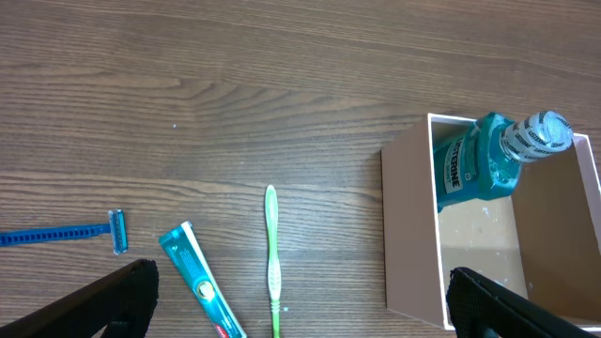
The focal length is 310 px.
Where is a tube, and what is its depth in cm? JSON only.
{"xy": [198, 283], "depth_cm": 28.9}
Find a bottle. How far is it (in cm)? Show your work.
Position in the image: (479, 163)
Opposite edges: (491, 112), (510, 194)
Size in the image = sqrt((510 - 491)^2 + (194 - 112)^2) = 84 px
Physical size: about 7.3 cm
Depth = focal length * physical size / size in the image = 310 * 7.3 / 84 = 26.9 cm
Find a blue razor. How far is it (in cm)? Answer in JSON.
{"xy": [66, 233], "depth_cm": 29.0}
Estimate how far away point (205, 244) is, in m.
0.314
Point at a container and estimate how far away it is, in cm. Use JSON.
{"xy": [413, 236], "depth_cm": 28.7}
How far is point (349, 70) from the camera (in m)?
0.409
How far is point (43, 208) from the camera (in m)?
0.295
